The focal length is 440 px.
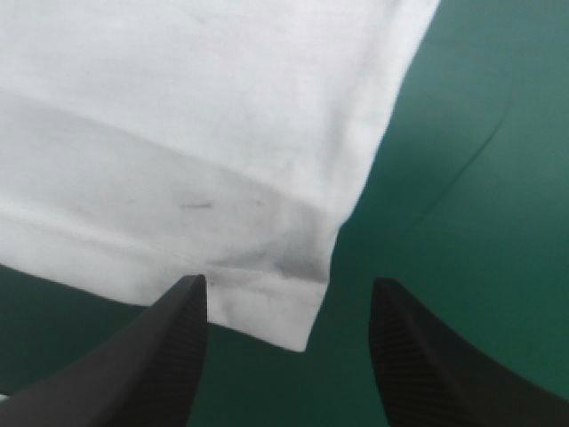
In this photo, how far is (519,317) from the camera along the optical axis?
0.146 m

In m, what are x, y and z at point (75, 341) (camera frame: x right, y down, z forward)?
(-0.073, 0.052, 0.155)

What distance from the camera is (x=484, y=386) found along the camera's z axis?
0.234 ft

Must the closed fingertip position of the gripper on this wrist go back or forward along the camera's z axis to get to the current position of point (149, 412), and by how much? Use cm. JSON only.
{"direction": "back", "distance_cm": 4.5}

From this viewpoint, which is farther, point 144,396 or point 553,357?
point 553,357

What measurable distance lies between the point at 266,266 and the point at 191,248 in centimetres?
2.4

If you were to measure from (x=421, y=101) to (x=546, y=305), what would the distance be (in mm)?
81

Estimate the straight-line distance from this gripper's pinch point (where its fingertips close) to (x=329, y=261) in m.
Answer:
0.024

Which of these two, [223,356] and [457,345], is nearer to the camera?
[457,345]

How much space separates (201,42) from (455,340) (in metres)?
0.095

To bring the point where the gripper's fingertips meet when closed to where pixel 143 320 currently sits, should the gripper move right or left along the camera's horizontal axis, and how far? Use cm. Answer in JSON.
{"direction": "left", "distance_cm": 3.1}

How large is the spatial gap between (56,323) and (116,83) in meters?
0.086

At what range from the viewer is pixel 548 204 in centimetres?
13.2

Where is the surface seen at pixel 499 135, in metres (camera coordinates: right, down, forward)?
(0.061, -0.016, 0.125)

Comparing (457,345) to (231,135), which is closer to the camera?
(457,345)

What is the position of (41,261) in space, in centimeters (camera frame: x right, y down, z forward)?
(-7.8, 2.2, 14.3)

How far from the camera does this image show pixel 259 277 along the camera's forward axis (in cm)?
14.2

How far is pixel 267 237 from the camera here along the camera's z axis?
0.450 feet

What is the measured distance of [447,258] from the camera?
0.139 metres

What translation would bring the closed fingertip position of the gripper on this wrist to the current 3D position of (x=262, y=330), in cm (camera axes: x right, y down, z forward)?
(-0.8, 1.5, 2.7)

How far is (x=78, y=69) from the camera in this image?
121 mm

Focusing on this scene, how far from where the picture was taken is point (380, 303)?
0.109 metres

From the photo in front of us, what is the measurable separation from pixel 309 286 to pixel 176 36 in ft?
0.278

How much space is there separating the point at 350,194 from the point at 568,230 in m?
0.068

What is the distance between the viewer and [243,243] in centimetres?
13.9
